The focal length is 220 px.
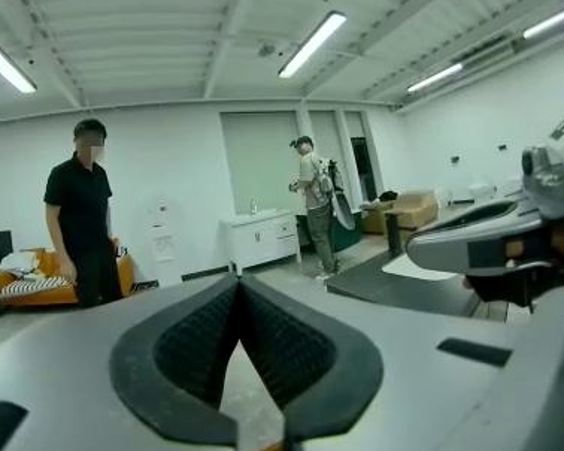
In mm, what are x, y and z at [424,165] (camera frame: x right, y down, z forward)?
(3336, -1222, 4865)

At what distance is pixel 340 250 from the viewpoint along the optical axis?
11.780 ft

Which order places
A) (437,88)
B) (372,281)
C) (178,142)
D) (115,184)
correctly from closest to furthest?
(372,281) → (115,184) → (178,142) → (437,88)

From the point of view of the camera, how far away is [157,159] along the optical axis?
268.8 cm

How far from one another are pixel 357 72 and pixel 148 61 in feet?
10.667

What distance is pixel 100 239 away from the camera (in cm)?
110.4

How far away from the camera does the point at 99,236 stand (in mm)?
1091

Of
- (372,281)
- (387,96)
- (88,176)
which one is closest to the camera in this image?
(372,281)

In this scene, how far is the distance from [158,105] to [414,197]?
414.8cm

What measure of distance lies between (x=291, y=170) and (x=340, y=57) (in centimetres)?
196.0

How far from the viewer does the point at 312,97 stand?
3.779 meters

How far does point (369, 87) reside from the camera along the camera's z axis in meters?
4.009

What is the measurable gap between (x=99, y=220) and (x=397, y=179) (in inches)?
213.77

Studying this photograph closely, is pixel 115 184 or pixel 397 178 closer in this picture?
pixel 115 184

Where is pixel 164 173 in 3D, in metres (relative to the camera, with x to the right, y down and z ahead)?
(-1.596, -0.662, 2.760)

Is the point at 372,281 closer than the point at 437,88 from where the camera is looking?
Yes

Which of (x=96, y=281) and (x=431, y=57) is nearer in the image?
(x=96, y=281)

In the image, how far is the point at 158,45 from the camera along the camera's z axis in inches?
61.14

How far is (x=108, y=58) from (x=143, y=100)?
0.863 meters

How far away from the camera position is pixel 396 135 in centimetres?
493.5

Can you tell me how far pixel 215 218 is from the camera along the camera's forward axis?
3.179m

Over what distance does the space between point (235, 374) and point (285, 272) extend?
5.606 ft

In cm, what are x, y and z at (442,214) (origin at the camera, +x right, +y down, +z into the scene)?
(330.3, -8.3, 439.8)
